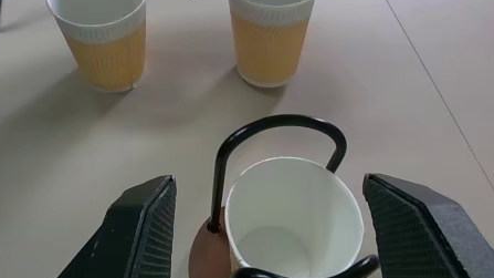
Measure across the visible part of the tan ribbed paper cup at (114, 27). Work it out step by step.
Real size ≈ 6.3 cm
Edge pixels: (60, 27), (145, 27)
Size in the image = 145 - 60 = 85 px
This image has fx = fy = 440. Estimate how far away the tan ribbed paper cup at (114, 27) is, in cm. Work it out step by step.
Distance from the camera = focal length · real size / size in the image = 440 · 6.3 / 85 = 32.6 cm
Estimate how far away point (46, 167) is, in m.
0.341
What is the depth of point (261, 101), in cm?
38.8
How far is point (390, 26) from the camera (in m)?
0.455
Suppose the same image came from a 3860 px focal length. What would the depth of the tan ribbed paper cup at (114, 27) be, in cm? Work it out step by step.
Distance from the camera = focal length · real size / size in the image = 3860 · 6.3 / 85 = 286.1 cm
